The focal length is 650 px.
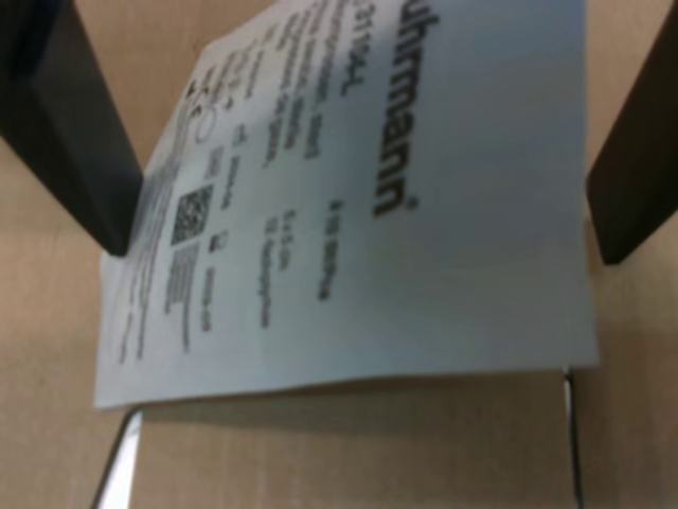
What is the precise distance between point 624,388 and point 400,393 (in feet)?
0.128

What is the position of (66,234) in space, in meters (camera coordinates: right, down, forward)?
(-0.056, -0.004, 0.135)

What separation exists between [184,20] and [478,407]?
0.354 feet

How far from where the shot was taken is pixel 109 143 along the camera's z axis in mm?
105

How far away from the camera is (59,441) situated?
0.120 m

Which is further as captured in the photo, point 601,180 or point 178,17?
point 178,17

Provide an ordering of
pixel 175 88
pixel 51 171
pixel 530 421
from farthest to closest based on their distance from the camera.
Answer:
1. pixel 175 88
2. pixel 530 421
3. pixel 51 171

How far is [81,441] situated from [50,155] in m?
0.056

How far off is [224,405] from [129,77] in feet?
0.255

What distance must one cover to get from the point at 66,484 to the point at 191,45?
0.096 metres

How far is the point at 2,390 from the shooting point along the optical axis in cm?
12.3

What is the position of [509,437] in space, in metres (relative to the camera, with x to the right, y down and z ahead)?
(0.029, 0.032, 0.114)

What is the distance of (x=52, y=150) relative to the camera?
0.091 metres

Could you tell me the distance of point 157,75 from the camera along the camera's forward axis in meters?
0.148

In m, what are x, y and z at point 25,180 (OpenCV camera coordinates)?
(-0.067, -0.015, 0.140)

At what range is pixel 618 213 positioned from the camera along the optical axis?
0.110 metres

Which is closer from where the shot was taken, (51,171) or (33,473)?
(51,171)

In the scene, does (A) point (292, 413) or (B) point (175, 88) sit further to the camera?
(B) point (175, 88)

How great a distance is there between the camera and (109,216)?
0.106 m

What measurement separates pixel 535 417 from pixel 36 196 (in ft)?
0.356

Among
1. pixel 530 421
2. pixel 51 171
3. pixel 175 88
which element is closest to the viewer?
pixel 51 171

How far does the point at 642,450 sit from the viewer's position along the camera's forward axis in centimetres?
11.2

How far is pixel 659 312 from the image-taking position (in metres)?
0.120
